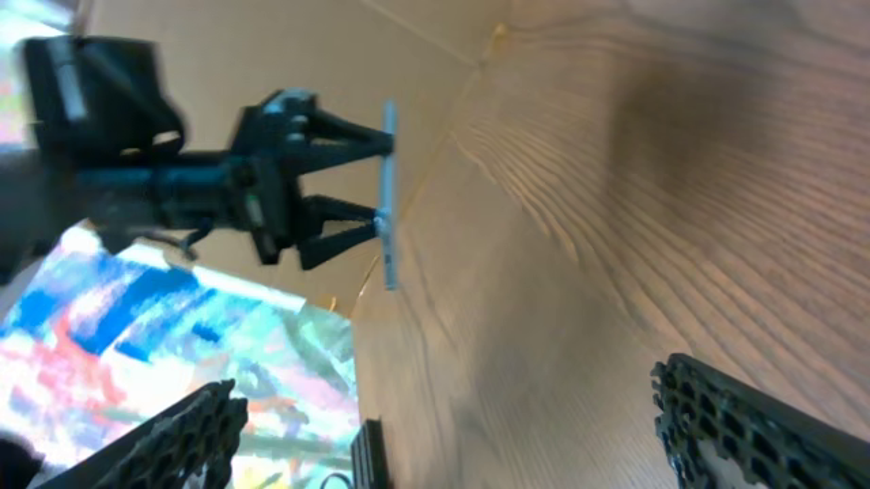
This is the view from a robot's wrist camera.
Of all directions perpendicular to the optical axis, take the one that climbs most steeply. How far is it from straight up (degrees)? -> 23
